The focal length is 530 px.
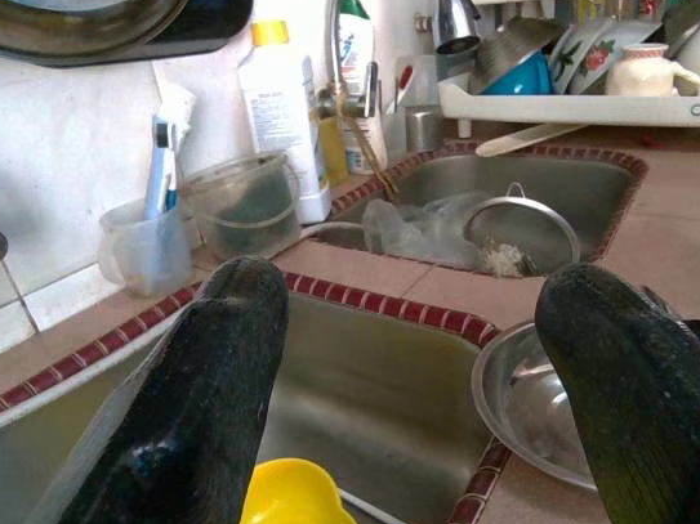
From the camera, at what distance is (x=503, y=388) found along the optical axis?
0.312m

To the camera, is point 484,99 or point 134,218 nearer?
point 134,218

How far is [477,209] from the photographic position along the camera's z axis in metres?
0.775

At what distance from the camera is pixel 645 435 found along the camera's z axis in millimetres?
66

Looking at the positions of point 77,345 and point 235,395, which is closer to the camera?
point 235,395

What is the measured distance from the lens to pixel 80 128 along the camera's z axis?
18.99 inches

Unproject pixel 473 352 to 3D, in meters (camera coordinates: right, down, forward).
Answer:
(0.097, 0.070, 0.404)

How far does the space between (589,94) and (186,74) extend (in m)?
0.614

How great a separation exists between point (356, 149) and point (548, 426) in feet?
1.768

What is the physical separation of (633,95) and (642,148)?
8.0 centimetres

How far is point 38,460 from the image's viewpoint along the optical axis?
0.407 metres

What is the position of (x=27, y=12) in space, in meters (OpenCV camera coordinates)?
(-0.232, -0.181, 0.381)

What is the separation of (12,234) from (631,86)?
0.755 meters

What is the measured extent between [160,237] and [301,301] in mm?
144

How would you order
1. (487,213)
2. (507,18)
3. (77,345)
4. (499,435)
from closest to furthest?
(499,435) < (77,345) < (487,213) < (507,18)

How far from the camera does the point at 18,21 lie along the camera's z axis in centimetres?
38.3

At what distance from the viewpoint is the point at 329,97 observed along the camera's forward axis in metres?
0.726

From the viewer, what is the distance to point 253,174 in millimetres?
505

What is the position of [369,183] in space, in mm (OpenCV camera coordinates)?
(29, -114, 746)

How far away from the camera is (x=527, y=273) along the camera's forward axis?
75.7cm

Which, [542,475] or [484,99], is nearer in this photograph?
[542,475]

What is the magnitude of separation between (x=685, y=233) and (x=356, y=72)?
45.6 cm

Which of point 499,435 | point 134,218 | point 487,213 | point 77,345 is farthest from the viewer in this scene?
point 487,213
